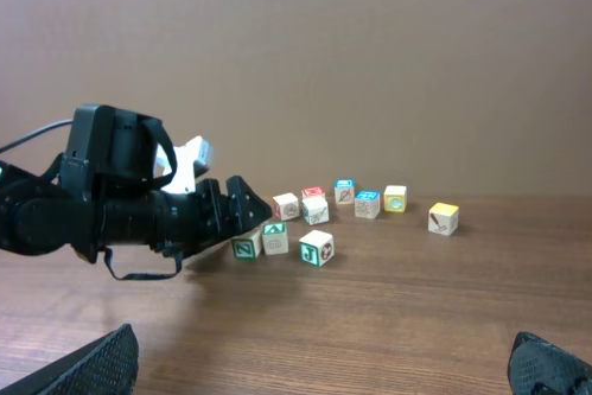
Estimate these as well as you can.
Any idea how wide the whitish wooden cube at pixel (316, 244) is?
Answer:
40 millimeters
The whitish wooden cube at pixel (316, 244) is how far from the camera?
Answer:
455 millimeters
